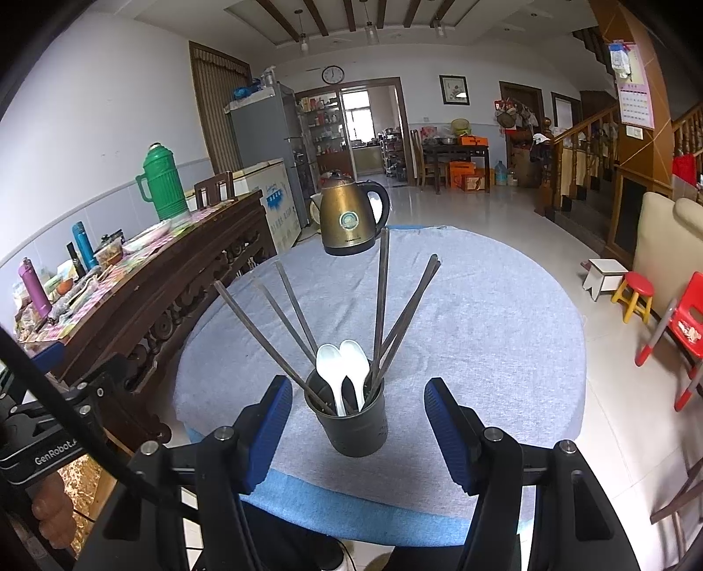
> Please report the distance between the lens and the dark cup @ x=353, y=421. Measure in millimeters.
About 229 mm.
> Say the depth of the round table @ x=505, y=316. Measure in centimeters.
Around 43.0 cm.
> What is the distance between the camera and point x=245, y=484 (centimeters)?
I'd estimate 6.1 cm.
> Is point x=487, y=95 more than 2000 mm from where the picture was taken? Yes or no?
yes
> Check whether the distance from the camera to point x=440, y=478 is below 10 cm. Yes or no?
no
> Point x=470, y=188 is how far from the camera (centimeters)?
353.0 cm or so.
